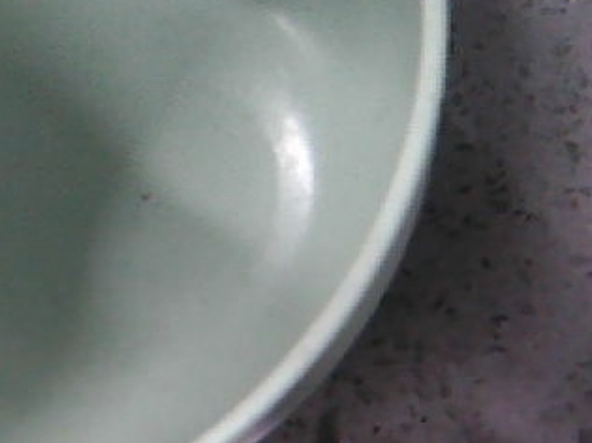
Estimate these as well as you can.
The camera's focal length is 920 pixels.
Operator: What depth would a depth sensor at the camera report for point (515, 331)? In cm, please.
Robot: 16.0
Operator: Depth estimate for point (444, 415), please. In cm, please.
Robot: 15.8
Operator: What's the straight distance from point (446, 168) over to point (515, 331)? In cm, please.
Robot: 3.4
